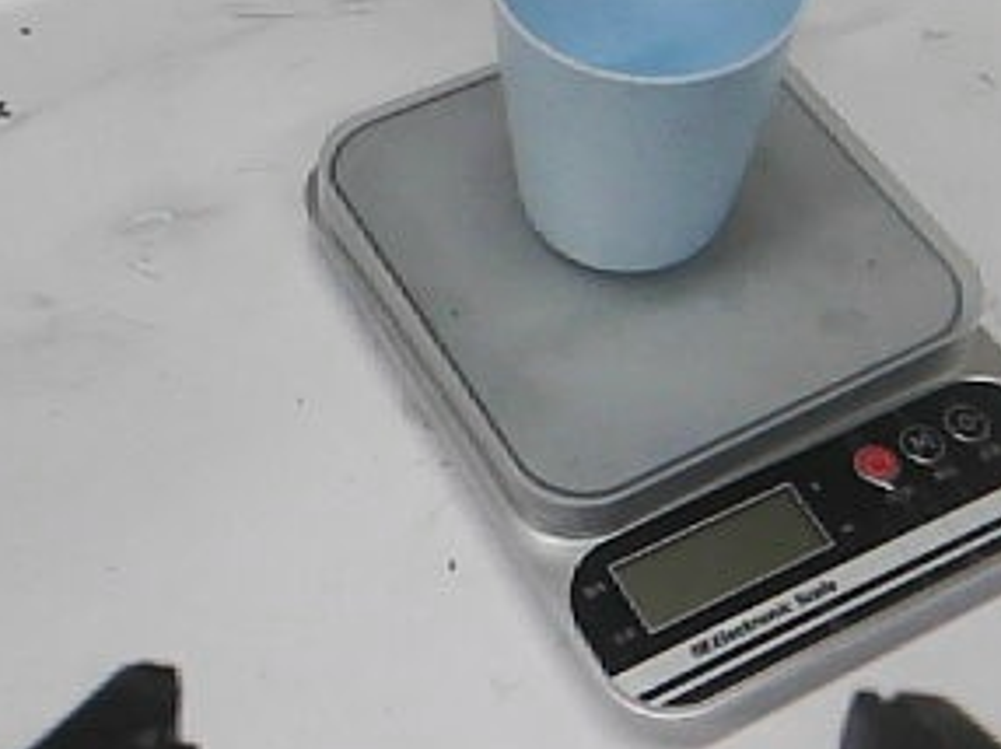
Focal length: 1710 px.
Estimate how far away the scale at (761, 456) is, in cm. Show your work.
Real size ≈ 14.4 cm
Edges: (477, 477), (919, 207)
Apparent size = √((919 - 477)² + (477 - 207)²) = 518 px
Depth = focal length · real size / apparent size = 1710 · 14.4 / 518 = 47.5 cm
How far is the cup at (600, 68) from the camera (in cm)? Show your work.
Real size ≈ 6.5 cm
Edges: (502, 68), (782, 68)
Apparent size = 782 - 502 = 280 px
Depth = focal length · real size / apparent size = 1710 · 6.5 / 280 = 39.7 cm
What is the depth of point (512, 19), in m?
0.389
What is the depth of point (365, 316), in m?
0.492
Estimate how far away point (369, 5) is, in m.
0.567
